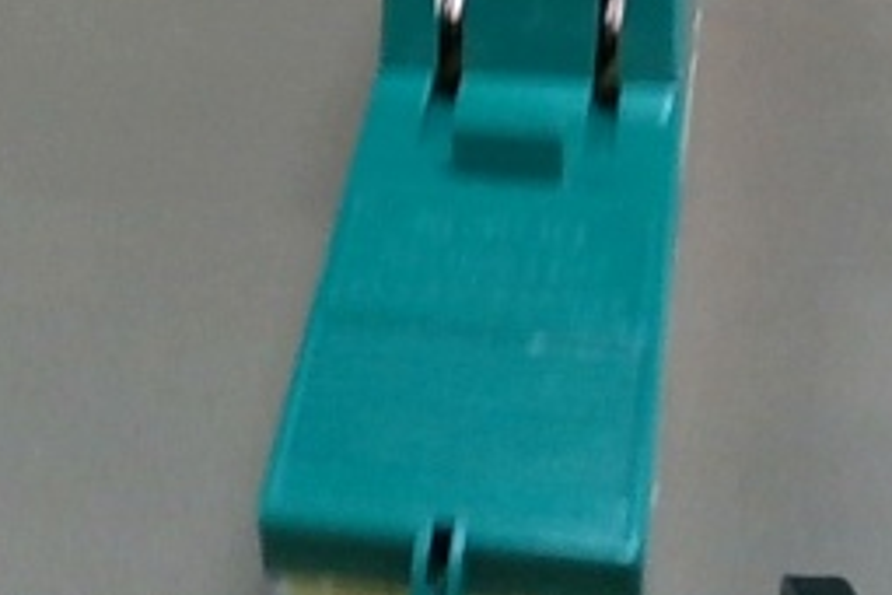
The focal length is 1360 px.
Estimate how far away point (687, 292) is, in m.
0.200
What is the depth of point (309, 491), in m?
0.151
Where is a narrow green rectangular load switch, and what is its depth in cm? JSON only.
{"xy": [463, 456], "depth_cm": 15.2}
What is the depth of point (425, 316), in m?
0.165
